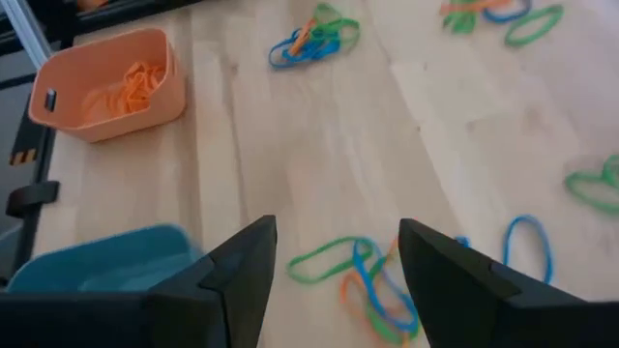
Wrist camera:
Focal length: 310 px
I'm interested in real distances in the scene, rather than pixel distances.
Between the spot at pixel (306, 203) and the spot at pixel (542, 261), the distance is 20.5 cm.
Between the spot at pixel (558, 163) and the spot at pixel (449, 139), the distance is 9.7 cm.
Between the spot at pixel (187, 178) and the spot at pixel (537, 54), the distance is 40.5 cm.
